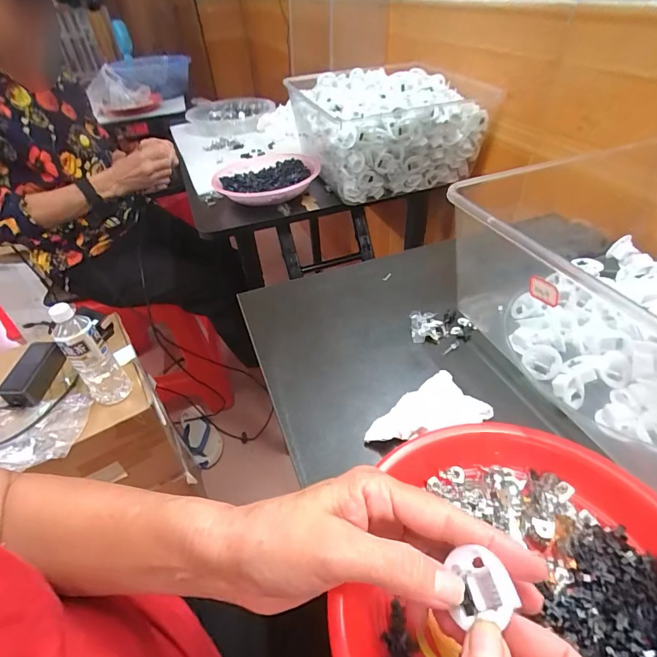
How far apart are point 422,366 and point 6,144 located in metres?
0.883

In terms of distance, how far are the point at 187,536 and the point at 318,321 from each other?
0.975 feet

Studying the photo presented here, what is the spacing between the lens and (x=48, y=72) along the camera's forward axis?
32.95 inches

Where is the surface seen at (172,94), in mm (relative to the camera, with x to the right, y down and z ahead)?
(-491, -734, 1257)

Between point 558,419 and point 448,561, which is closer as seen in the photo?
point 448,561

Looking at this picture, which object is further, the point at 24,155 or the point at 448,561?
the point at 24,155

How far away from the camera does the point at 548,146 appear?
1.866ft

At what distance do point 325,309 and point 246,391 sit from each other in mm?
780

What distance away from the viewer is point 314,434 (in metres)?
0.346

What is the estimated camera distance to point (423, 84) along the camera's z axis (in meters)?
0.654

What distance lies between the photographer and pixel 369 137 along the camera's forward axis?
1.944 feet

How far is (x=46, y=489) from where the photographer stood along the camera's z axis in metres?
0.276

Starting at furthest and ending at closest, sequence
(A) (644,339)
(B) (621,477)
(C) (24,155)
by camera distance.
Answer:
1. (C) (24,155)
2. (A) (644,339)
3. (B) (621,477)

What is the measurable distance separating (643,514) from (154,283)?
95.9 centimetres

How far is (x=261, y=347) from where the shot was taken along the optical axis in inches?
17.35

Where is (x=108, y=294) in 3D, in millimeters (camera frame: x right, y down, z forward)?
(-506, -78, 922)

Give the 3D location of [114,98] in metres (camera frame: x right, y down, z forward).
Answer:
(-0.613, -0.658, 1.149)

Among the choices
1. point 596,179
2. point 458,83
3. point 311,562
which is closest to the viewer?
point 311,562

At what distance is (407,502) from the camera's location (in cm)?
19.7

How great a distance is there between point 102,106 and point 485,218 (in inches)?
49.44

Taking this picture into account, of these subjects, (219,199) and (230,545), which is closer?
(230,545)

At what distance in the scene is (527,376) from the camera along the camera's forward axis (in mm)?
384

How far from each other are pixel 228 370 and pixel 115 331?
1.178 ft
